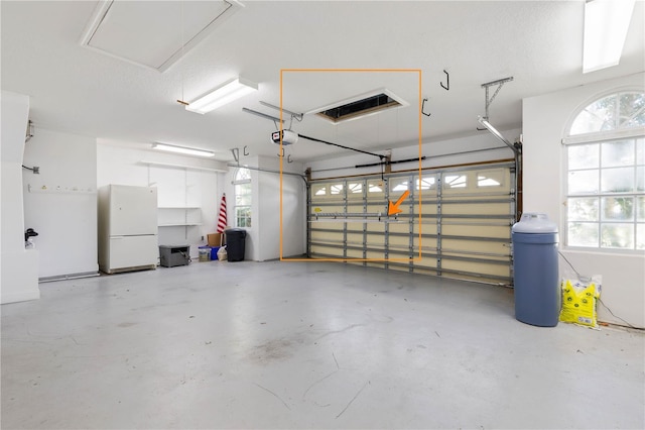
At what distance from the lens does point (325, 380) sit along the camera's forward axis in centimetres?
232

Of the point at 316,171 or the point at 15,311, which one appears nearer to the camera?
the point at 15,311

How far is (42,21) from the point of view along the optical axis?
8.15 ft

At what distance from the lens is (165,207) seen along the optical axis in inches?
311

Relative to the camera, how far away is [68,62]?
3146 millimetres

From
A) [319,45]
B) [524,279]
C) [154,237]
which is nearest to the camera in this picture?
[319,45]

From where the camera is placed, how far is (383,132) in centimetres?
592

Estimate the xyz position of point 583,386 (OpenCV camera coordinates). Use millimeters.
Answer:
(1972, 1293, 2254)

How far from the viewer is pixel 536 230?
3.43m

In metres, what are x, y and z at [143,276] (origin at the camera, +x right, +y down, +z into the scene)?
(-3.71, 1.26, 6.17)

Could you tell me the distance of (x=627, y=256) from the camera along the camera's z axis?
338cm

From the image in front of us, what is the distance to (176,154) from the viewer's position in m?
8.11

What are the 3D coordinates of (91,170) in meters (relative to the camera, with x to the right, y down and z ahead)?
(-4.80, -0.93, 6.18)

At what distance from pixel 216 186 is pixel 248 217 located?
1.54m

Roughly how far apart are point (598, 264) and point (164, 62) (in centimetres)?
537

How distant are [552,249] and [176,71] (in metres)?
4.69

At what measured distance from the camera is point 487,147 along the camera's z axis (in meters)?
5.81

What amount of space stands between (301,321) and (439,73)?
331 centimetres

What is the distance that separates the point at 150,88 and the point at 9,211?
2.89 meters

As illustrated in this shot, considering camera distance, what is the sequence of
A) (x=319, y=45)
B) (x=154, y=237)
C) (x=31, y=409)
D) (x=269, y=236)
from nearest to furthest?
(x=31, y=409)
(x=319, y=45)
(x=154, y=237)
(x=269, y=236)

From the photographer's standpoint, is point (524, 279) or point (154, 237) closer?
point (524, 279)

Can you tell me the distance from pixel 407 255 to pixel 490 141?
2.90 metres

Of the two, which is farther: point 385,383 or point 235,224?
point 235,224
